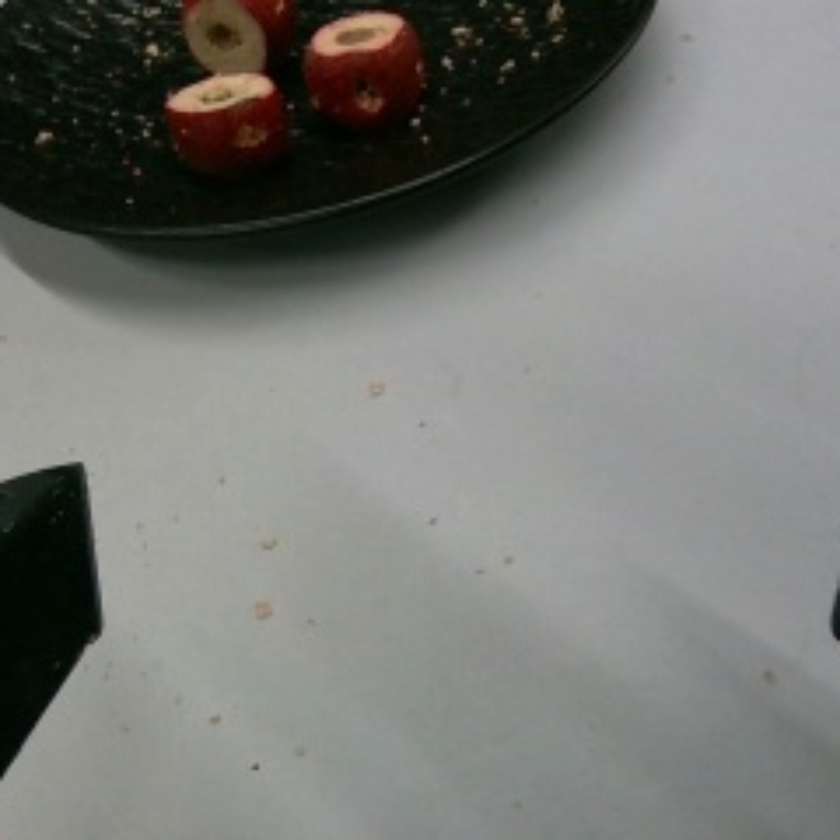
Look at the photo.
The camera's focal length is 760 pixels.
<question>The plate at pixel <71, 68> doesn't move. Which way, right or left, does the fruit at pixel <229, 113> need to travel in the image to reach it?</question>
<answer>left</answer>
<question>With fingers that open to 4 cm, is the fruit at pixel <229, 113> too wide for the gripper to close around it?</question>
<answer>No</answer>
